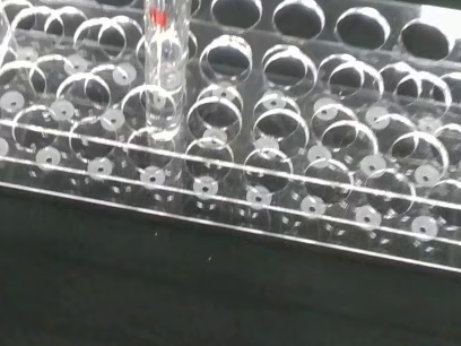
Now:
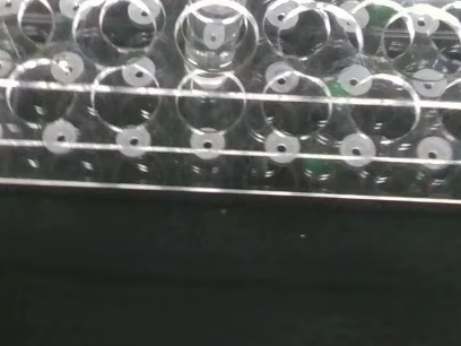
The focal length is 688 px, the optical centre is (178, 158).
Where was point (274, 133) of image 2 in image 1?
[201, 178]
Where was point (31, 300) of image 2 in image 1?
[9, 271]
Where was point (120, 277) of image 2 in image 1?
[73, 264]
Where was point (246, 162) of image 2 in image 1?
[176, 196]
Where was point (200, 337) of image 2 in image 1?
[122, 314]
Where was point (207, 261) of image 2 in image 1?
[137, 262]
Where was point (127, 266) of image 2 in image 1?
[80, 257]
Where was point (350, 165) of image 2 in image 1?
[251, 208]
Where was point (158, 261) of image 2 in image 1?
[103, 257]
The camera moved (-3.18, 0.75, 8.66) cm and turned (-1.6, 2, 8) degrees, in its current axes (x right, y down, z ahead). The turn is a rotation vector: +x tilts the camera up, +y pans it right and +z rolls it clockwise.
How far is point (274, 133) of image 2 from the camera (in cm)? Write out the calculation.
In image 1: (201, 178)
Lens distortion: small
With the camera's turn undone = (201, 178) rotated by (1.6, -2, -8) degrees = (178, 157)
Shift in x = 178 − 274 = -96 px
Pixels from centre = 178 − 178 = 0 px
Depth = (focal length × move right − pixels from centre × move ahead) ÷ shift = (688 × (-3.18) − 0 × 8.66) ÷ (-96) = (-2187.84 − 0) ÷ (-96) = -2187.84 ÷ (-96) = 22.8 cm
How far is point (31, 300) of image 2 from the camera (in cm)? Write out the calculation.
In image 1: (9, 271)
Lens distortion: small
With the camera's turn undone = (9, 271) rotated by (1.6, -2, -8) degrees = (0, 276)
Shift in x = 0 − 31 = -31 px
Pixels from centre = 0 − 178 = -178 px
Depth = (focal length × move right − pixels from centre × move ahead) ÷ shift = (688 × (-3.18) − (-178) × 8.66) ÷ (-31) = (-2187.84 − (-1541.48)) ÷ (-31) = -646.36 ÷ (-31) = 20.9 cm
